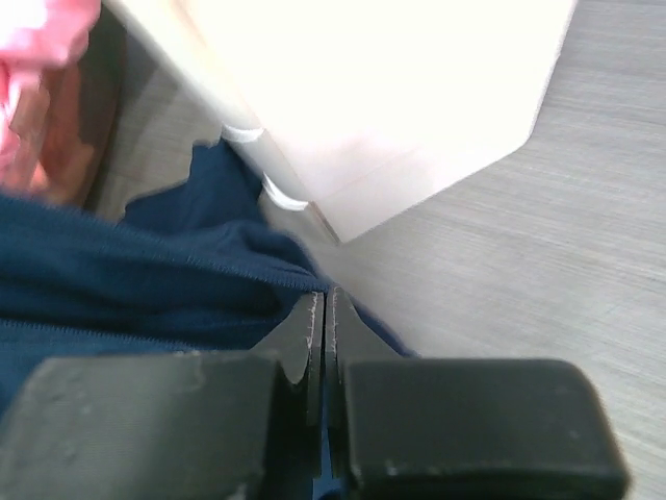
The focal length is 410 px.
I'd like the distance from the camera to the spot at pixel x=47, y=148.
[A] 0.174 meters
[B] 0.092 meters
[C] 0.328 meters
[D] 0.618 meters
[C]
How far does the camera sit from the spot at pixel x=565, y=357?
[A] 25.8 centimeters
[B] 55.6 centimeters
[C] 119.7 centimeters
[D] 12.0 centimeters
[A]
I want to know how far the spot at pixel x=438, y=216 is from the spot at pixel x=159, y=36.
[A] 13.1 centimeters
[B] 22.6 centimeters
[B]
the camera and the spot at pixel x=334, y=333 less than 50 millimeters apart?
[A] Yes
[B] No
[B]
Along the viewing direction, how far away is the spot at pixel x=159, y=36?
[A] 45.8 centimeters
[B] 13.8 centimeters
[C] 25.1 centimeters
[B]
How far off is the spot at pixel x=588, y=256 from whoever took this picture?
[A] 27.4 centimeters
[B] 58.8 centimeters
[A]
